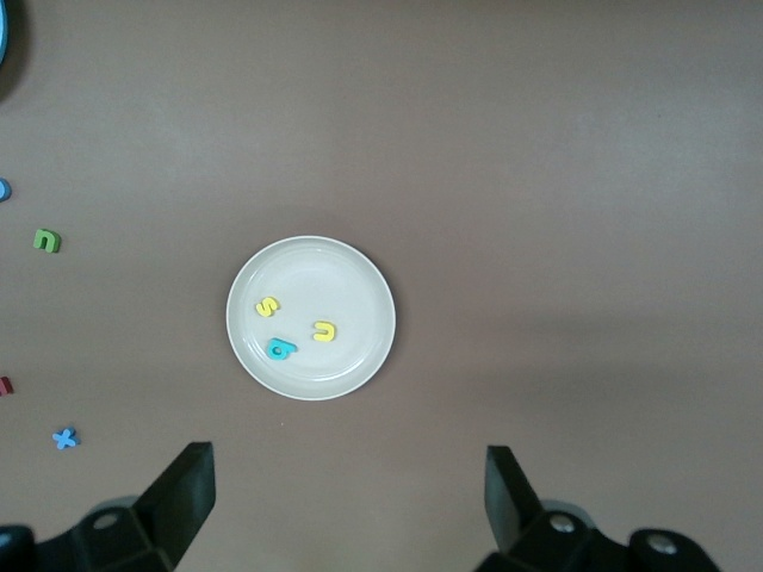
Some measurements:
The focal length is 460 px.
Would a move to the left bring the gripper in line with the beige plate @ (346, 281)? Yes
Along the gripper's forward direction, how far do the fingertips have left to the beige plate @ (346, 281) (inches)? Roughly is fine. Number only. 15
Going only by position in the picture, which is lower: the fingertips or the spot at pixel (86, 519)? The spot at pixel (86, 519)
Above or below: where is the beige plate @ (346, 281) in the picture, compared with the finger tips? Above
